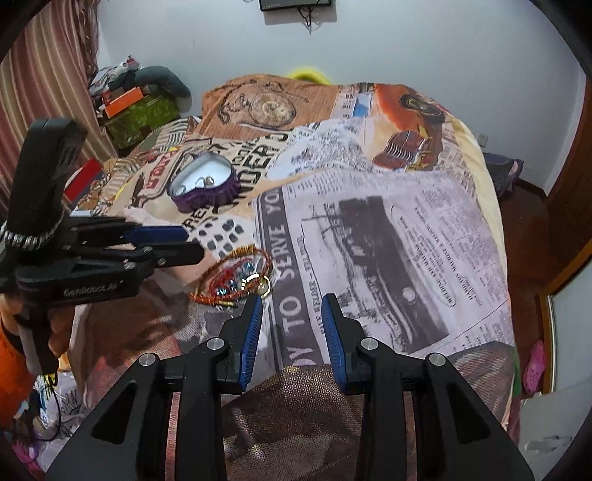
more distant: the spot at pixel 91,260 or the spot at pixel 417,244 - The spot at pixel 417,244
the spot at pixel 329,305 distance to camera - 106 millimeters
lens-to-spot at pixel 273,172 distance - 320 millimeters
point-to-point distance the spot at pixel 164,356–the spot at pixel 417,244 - 248 millimeters
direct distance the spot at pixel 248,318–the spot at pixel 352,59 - 1439 millimeters
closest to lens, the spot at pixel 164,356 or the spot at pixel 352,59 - The spot at pixel 164,356
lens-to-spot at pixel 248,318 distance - 95 millimeters
